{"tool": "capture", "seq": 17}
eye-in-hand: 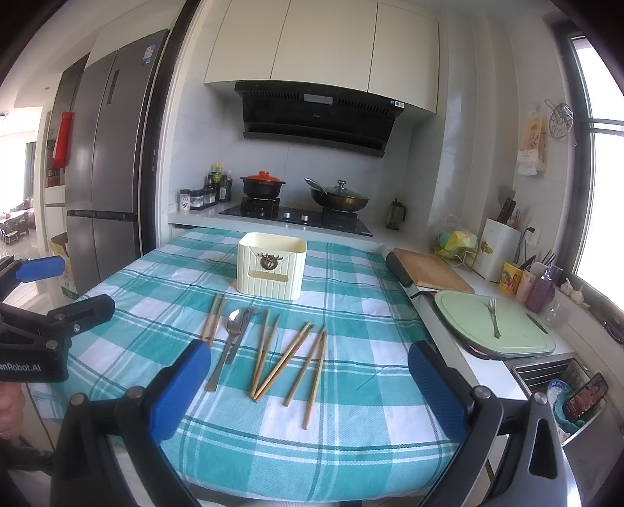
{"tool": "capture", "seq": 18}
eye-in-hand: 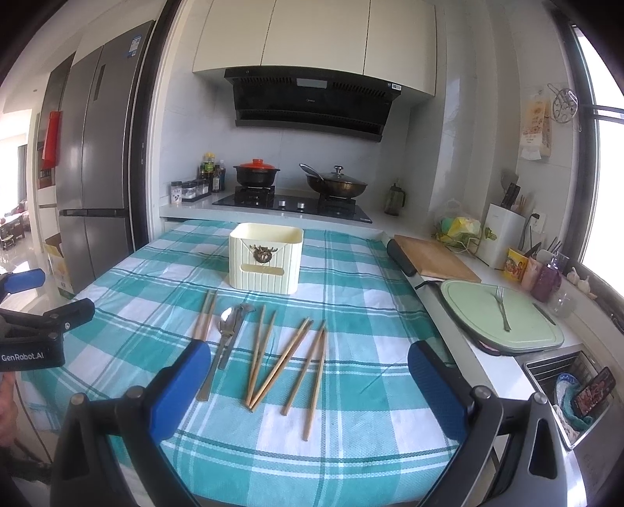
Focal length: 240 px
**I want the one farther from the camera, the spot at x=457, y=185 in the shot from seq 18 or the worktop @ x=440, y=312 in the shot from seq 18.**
The spot at x=457, y=185 in the shot from seq 18.

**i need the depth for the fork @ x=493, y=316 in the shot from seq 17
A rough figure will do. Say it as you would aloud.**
Forty-seven centimetres.

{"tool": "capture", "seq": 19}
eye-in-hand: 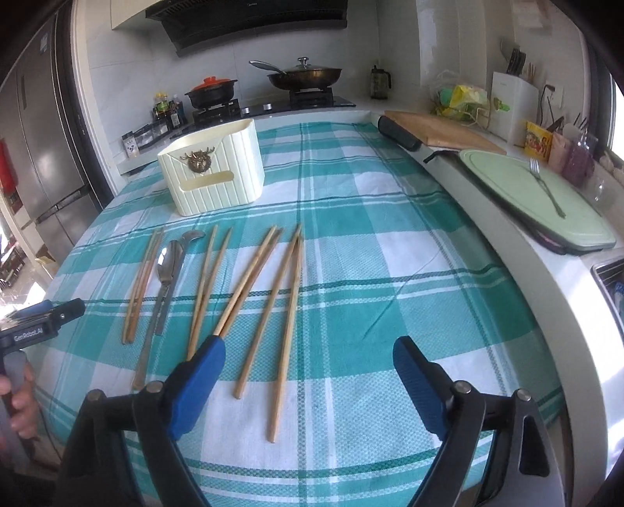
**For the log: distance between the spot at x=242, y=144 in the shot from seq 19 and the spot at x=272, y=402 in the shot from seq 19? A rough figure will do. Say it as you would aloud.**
Thirty-three centimetres.

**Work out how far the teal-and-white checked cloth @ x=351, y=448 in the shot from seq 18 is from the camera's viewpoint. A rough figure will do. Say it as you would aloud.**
Twenty-three centimetres.

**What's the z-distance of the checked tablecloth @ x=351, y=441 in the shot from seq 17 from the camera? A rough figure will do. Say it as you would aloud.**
Twenty-five centimetres.

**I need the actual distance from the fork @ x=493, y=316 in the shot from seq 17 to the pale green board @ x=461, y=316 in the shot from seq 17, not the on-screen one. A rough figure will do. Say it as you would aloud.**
Thirteen centimetres.

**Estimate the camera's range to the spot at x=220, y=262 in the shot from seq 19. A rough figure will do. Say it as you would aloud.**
Twenty-eight centimetres.

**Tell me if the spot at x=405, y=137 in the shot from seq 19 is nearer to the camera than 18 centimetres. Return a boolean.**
False

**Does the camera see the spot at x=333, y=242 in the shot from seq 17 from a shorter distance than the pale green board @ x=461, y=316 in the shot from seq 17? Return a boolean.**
False

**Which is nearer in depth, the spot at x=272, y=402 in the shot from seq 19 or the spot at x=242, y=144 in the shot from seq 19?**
The spot at x=272, y=402 in the shot from seq 19.

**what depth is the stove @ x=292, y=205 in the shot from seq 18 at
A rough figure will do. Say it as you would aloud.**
One hundred fourteen centimetres.

